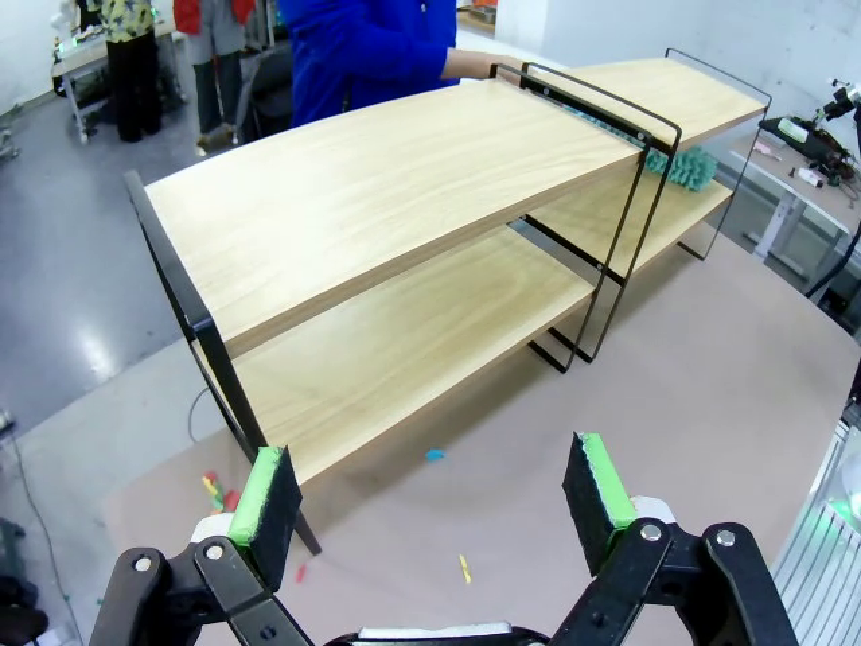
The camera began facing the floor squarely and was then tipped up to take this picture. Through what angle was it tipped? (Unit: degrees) Approx. 42 deg.
